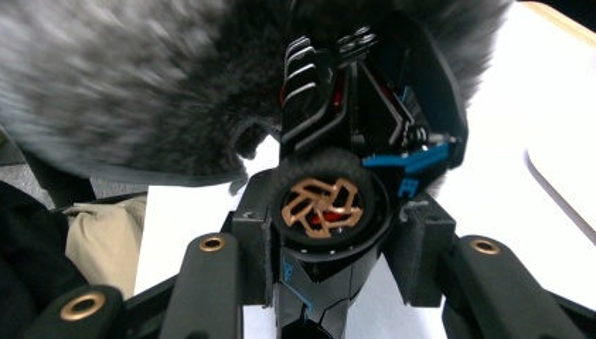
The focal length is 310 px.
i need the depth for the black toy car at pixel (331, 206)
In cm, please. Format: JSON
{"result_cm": 7.3}
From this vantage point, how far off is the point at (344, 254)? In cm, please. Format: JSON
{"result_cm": 7.7}
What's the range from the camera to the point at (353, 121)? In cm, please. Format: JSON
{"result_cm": 7.2}
